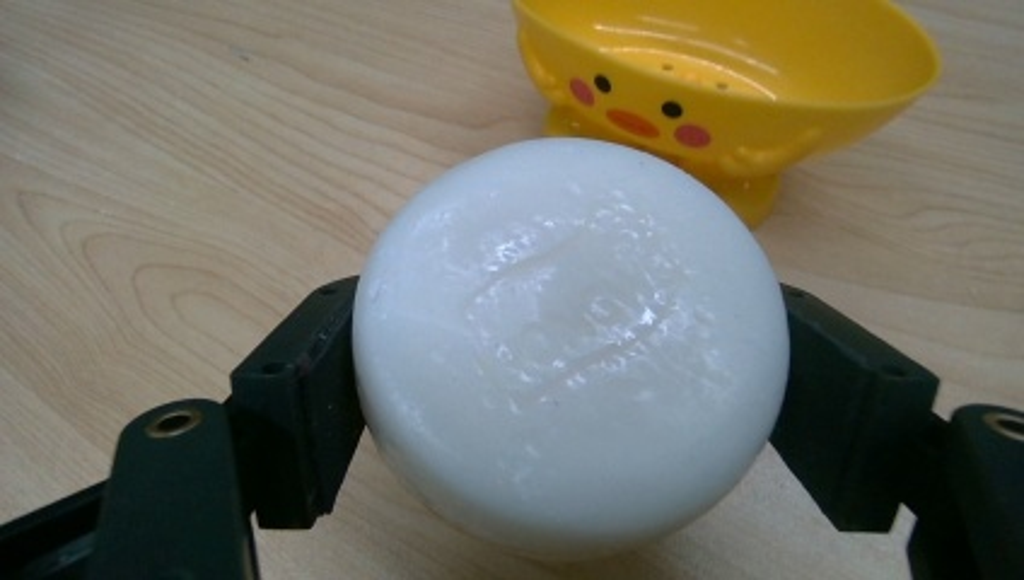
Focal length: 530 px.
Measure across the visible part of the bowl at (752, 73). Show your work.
True span ≈ 10.1 cm
Edges: (549, 113), (897, 113)
Apparent span = 897 - 549 = 348 px
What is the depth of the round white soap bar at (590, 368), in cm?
7.6
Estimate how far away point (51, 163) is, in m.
0.218
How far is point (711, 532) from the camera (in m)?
0.128
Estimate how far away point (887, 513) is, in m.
0.071
